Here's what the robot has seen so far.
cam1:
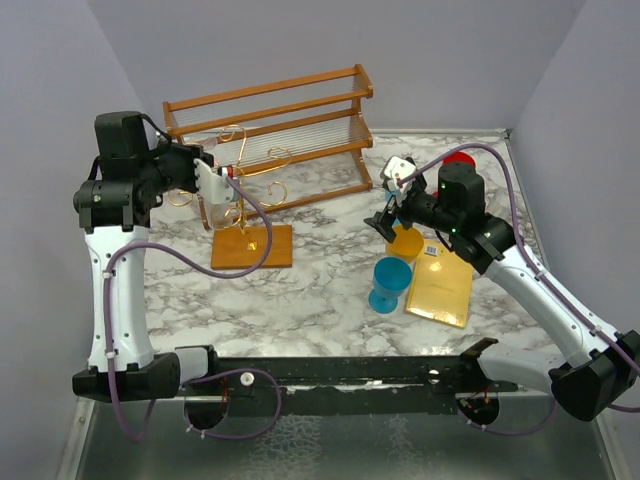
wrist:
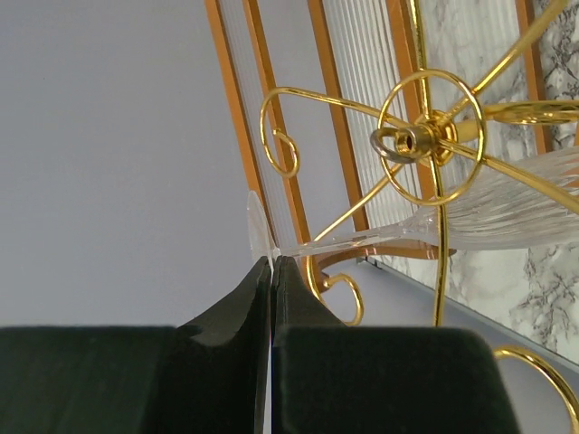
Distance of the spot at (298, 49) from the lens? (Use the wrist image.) It's roughly 497 millimetres from the lens.
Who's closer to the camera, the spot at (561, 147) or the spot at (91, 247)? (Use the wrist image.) Going with the spot at (561, 147).
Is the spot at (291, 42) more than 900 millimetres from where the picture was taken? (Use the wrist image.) No.
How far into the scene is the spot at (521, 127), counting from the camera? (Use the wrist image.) It's about 413 millimetres away.
